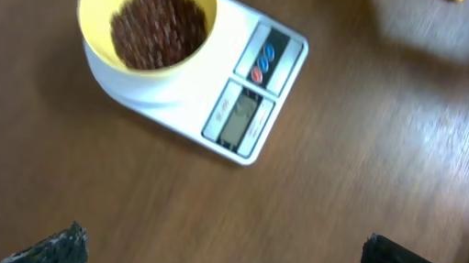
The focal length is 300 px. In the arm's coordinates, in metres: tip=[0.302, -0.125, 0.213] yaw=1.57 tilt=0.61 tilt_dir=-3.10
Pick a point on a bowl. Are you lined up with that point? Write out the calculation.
Bowl: at (100, 46)
Spot straight below the gripper: (233, 208)
Gap right in the picture ≈ -0.120 m
Gap up in the picture ≈ 0.144 m
Picture right, in the arm's axes = (cos(yaw), sin(yaw)) = (cos(1.57), sin(1.57)) = (0.001, 1.000)
Picture up, in the arm's axes = (-sin(yaw), cos(yaw)) = (-1.000, 0.001)
Move = gap right × picture right + gap up × picture up = -0.120 × (0.001, 1.000) + 0.144 × (-1.000, 0.001) = (-0.144, -0.120) m
Target = tip + move = (0.302, -0.125) + (-0.144, -0.120) = (0.158, -0.245) m
Length of the move = √((-0.144)² + (-0.120)²) = 0.187 m
Lined up (within 0.02 m)? 0.187 ≥ 0.02, so no
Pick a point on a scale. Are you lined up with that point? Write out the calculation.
Scale: at (251, 115)
Spot straight below the gripper: (233, 208)
Gap right in the picture ≈ 0.017 m
Gap up in the picture ≈ 0.096 m
Picture right, in the arm's axes = (cos(yaw), sin(yaw)) = (cos(1.57), sin(1.57)) = (0.001, 1.000)
Picture up, in the arm's axes = (-sin(yaw), cos(yaw)) = (-1.000, 0.001)
Move = gap right × picture right + gap up × picture up = 0.017 × (0.001, 1.000) + 0.096 × (-1.000, 0.001) = (-0.096, 0.017) m
Target = tip + move = (0.302, -0.125) + (-0.096, 0.017) = (0.206, -0.108) m
Length of the move = √((-0.096)² + 0.017²) = 0.097 m
Lined up (within 0.02 m)? 0.097 ≥ 0.02, so no
